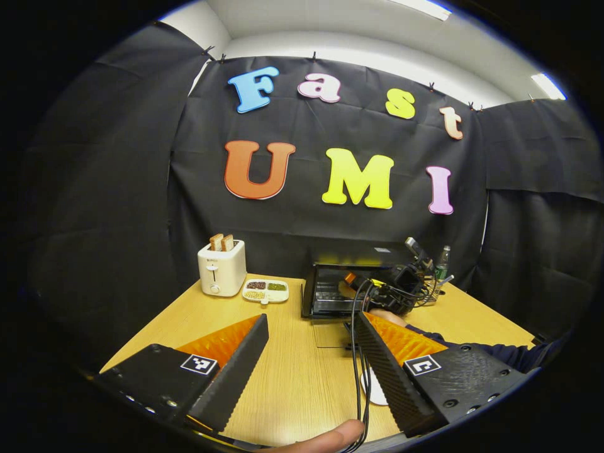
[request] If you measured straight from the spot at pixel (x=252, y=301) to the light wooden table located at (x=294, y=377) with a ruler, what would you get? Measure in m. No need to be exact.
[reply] 0.31
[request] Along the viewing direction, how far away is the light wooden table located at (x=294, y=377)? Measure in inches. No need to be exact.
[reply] 11
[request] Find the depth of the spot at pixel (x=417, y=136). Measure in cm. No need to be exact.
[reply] 82
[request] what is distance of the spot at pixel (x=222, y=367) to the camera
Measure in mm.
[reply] 68
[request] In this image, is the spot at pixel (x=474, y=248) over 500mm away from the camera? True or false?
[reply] True
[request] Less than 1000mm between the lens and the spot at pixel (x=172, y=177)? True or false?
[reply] True
